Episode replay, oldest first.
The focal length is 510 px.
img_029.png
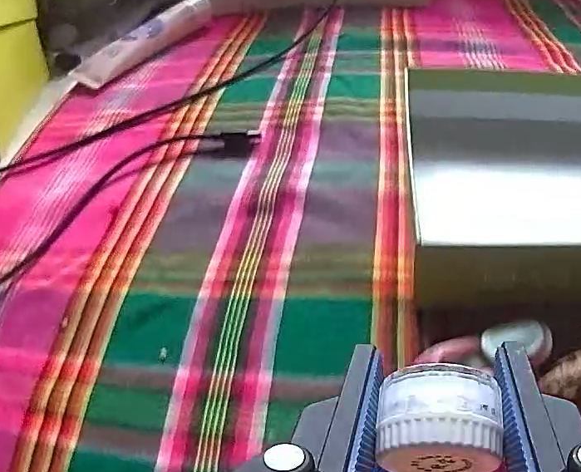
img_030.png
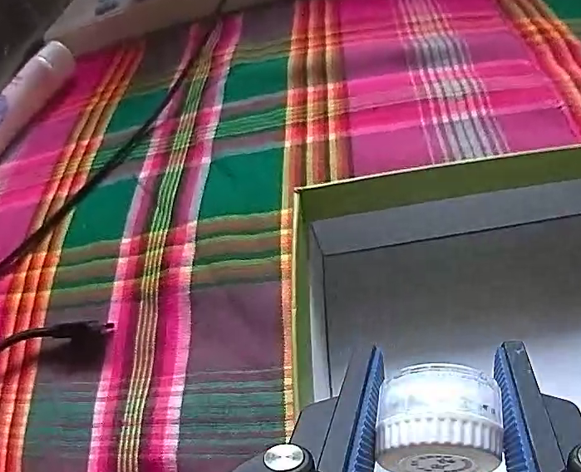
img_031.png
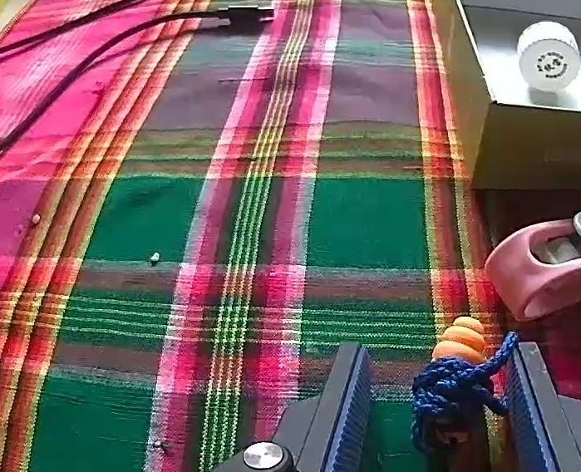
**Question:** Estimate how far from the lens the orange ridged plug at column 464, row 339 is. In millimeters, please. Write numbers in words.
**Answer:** One hundred twelve millimetres.

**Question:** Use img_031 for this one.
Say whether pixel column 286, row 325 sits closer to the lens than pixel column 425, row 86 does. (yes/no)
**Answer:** Yes.

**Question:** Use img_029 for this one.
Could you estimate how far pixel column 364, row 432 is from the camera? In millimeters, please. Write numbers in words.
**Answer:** Ninety millimetres.

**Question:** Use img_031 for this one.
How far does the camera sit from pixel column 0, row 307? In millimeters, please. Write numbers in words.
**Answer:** One hundred fifty-three millimetres.

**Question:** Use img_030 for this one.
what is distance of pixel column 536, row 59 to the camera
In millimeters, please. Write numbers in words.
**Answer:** Two hundred twenty-nine millimetres.

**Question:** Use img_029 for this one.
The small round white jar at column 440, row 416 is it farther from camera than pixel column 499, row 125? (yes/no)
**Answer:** No.

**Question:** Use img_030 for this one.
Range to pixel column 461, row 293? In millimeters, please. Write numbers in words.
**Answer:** One hundred fifty-nine millimetres.

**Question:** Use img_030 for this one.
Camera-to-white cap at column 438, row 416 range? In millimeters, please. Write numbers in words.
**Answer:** Ninety-three millimetres.

